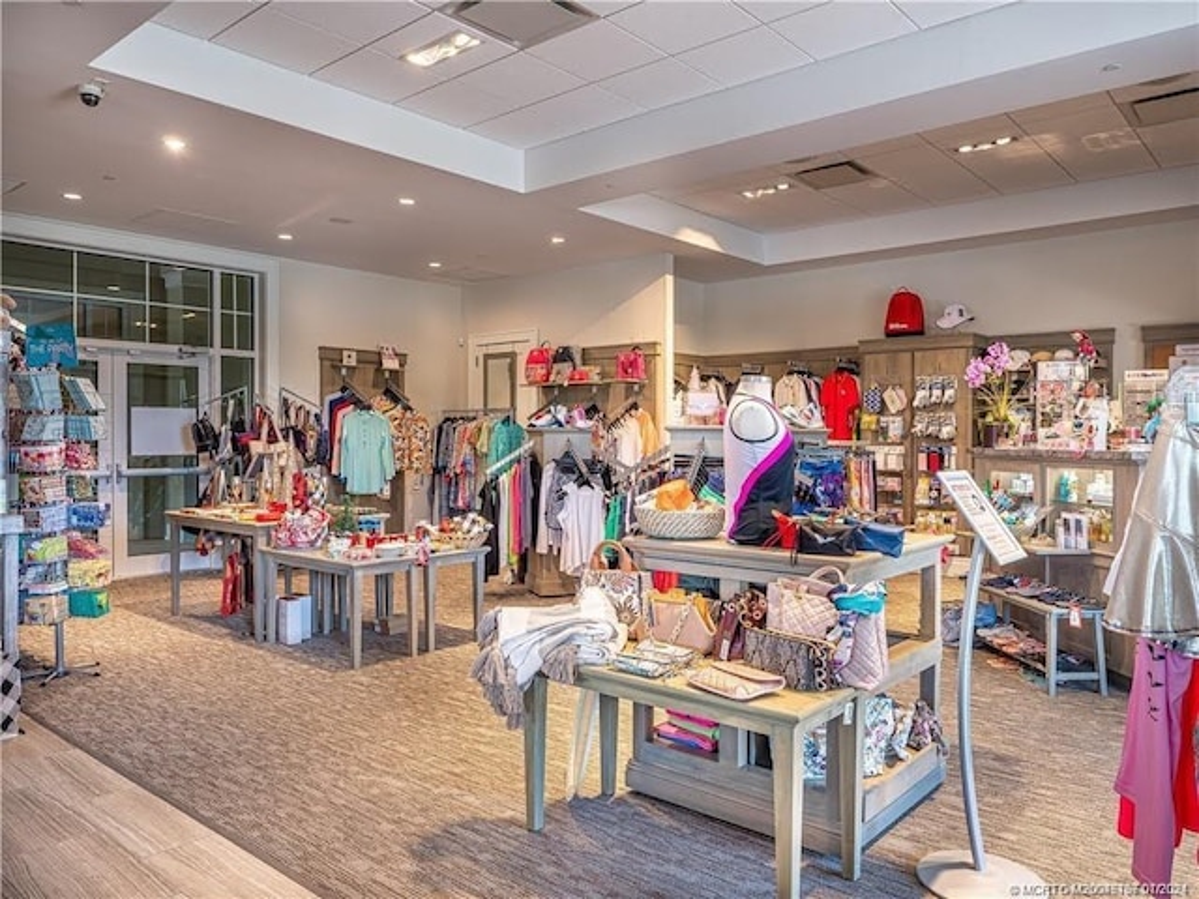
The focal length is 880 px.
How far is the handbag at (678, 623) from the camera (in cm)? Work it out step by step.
Edge pixels: (649, 629), (715, 629)
Actual span ≈ 23.5 cm
Apparent span = 715 - 649 = 66 px
Depth = focal length * actual span / apparent span = 880 * 23.5 / 66 = 313.3 cm
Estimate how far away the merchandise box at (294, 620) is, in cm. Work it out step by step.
Edge pixels: (294, 595), (294, 645)
Actual span ≈ 33.3 cm
Apparent span = 645 - 595 = 50 px
Depth = focal length * actual span / apparent span = 880 * 33.3 / 50 = 586.1 cm
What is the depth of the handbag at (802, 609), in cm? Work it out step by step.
Edge pixels: (766, 613), (838, 613)
Actual span ≈ 22.5 cm
Apparent span = 838 - 766 = 72 px
Depth = focal length * actual span / apparent span = 880 * 22.5 / 72 = 275.0 cm
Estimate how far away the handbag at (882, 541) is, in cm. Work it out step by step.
Edge pixels: (854, 535), (904, 542)
Actual span ≈ 17.7 cm
Apparent span = sqrt((904 - 854)^2 + (542 - 535)^2) = 50 px
Depth = focal length * actual span / apparent span = 880 * 17.7 / 50 = 311.5 cm
